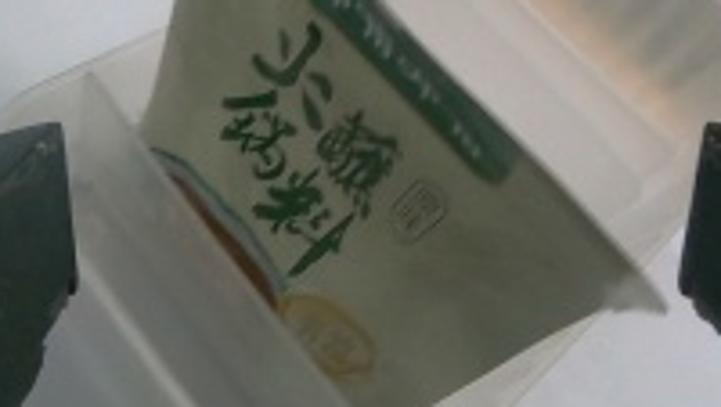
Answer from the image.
**Question:** At what distance from the camera does the spot at (394, 113) appear, in m? A rough figure will do.
**Answer:** 0.15 m

**Question:** What's the depth of the spot at (556, 203) in this frame, in m? A rough figure will do.
**Answer:** 0.13 m

**Question:** distance from camera to the spot at (441, 131), in m? A rough figure will do.
**Answer:** 0.15 m

**Question:** From this vantage point, how far off is the spot at (250, 203), in m? A rough figure will do.
**Answer:** 0.19 m

**Question:** Guess how far the spot at (542, 318) is from the lens. Report lengths in m. A rough figure will do.
**Answer:** 0.15 m

